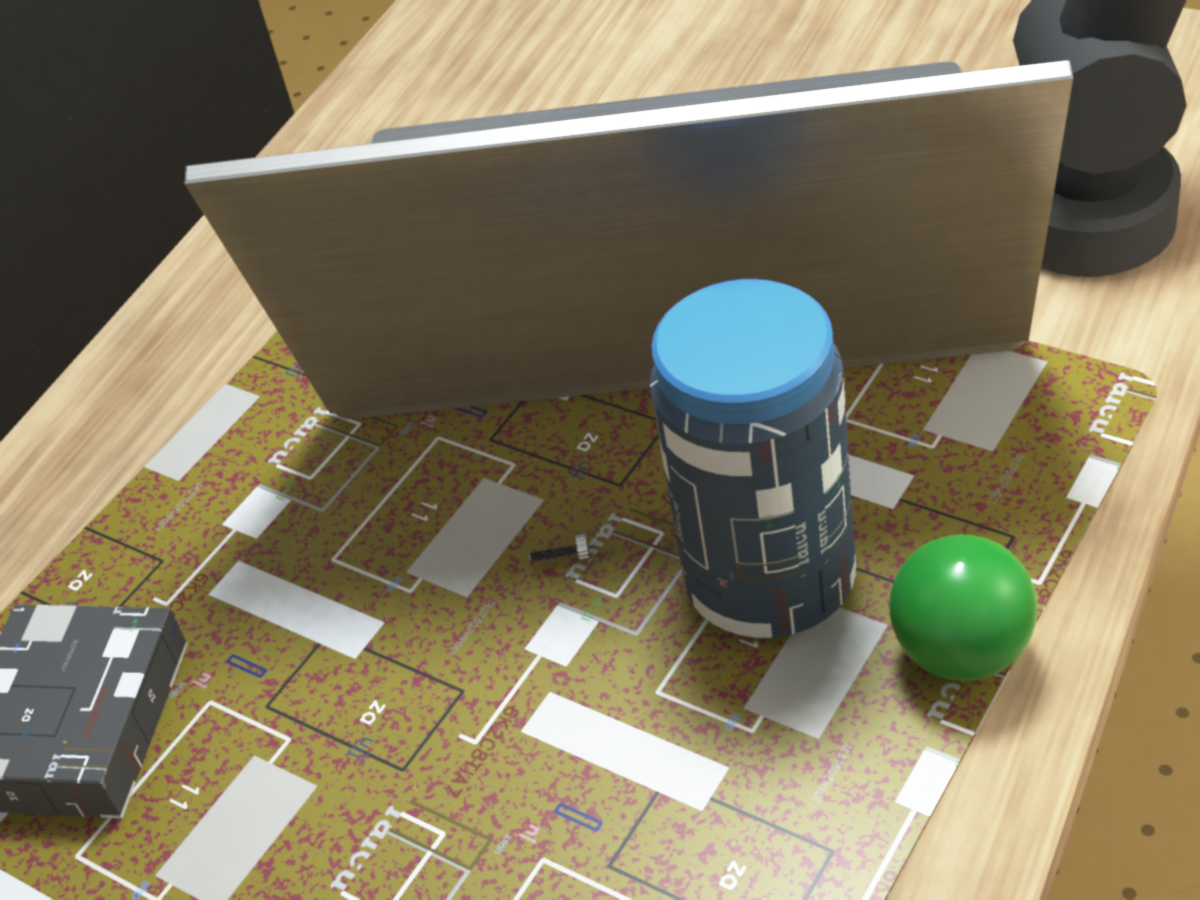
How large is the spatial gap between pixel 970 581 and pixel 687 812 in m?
0.14

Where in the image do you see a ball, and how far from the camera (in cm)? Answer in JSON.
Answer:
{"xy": [963, 607], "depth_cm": 67.6}

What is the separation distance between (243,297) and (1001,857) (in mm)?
501

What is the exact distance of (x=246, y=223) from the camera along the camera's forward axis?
70.9cm

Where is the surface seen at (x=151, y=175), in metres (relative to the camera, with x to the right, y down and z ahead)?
(-0.317, -0.194, 1.275)

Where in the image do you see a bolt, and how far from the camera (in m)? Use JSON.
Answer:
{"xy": [564, 551], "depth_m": 0.782}

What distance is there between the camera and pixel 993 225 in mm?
737

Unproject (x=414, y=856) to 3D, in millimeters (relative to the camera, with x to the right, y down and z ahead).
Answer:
(-71, 156, 694)

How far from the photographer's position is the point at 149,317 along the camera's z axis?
3.127 ft

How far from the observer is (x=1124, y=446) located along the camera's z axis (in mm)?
788

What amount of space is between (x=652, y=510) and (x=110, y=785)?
0.26m

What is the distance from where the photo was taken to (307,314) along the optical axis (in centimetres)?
77.7

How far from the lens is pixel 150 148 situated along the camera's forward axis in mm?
1268

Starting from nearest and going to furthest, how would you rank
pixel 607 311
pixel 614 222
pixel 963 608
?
1. pixel 963 608
2. pixel 614 222
3. pixel 607 311

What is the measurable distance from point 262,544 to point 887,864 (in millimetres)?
323

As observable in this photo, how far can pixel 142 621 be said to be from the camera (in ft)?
2.50

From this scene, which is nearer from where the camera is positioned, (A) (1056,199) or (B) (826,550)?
(B) (826,550)

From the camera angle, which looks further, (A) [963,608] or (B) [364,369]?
(B) [364,369]

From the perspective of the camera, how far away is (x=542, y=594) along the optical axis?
0.78 meters
